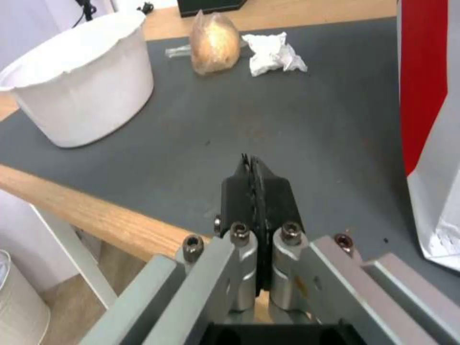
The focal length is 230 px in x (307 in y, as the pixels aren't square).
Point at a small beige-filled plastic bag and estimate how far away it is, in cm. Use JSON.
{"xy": [215, 43], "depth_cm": 40.3}
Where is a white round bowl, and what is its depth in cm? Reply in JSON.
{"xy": [81, 91], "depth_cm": 31.8}
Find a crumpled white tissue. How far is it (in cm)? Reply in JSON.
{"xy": [273, 51], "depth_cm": 36.3}
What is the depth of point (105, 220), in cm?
26.6
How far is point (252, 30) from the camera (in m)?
0.521
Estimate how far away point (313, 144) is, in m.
0.260
